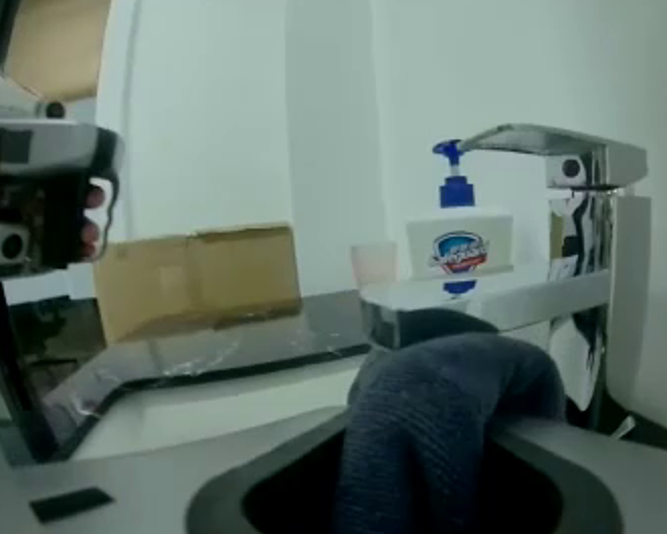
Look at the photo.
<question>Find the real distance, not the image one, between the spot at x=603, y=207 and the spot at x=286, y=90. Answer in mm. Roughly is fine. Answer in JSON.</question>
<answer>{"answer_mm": 655}</answer>
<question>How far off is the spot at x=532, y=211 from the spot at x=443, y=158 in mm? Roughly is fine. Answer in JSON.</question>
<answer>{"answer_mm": 186}</answer>
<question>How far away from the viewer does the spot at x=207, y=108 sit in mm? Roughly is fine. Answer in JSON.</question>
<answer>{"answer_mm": 866}</answer>
